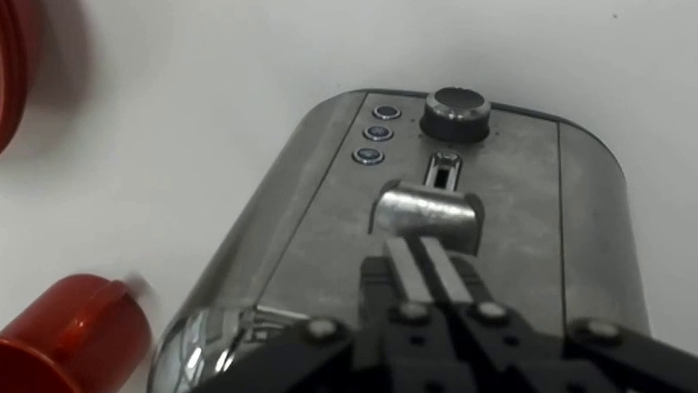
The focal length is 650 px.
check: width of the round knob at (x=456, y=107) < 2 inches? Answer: yep
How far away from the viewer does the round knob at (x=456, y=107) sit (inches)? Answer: 10
